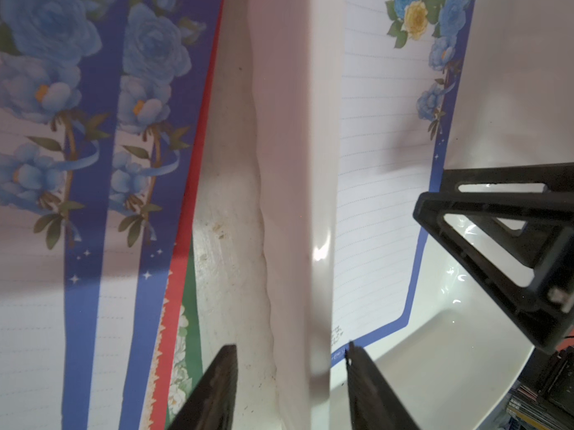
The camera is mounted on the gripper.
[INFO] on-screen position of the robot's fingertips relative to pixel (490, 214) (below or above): Below.
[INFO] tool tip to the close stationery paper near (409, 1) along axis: 0.114 m.
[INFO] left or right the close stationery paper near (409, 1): Right.
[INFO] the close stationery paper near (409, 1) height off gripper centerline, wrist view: Up by 0.112 m.
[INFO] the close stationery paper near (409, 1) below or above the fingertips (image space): Above.
